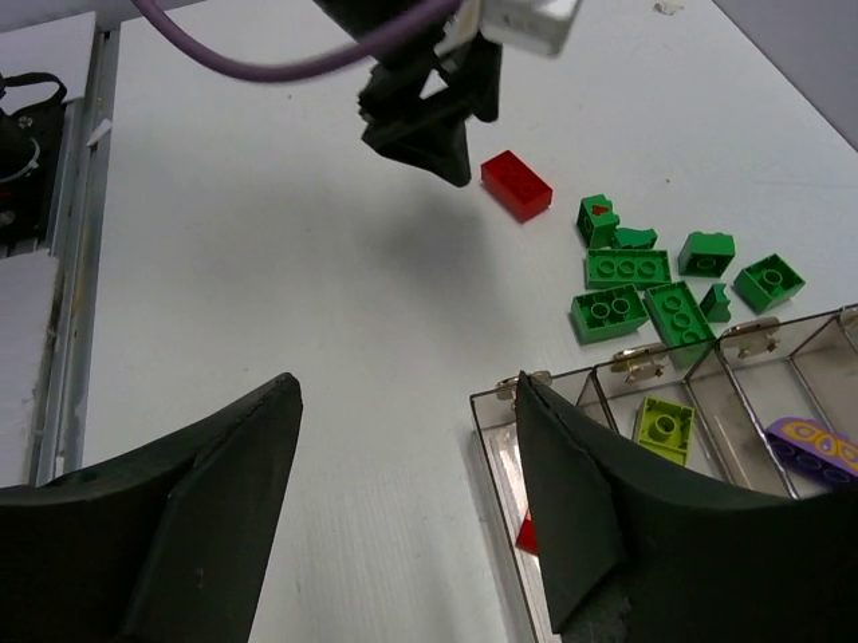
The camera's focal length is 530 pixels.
1. L/R offset to the green lego near (707, 253) from the tips? Answer in a sentence.
The left/right gap between the gripper fingers and the green lego near (707, 253) measures 21.5 centimeters right.
2. tool tip to the small green plastic brick near (767, 281), distance please
Answer in a sentence.
Distance from the claw tips to the small green plastic brick near (767, 281) is estimated at 35.6 centimeters.
3. If the end effector travels 30 centimeters straight along where it's pointed, does it stop short of the green lego near (707, 253)?
No.
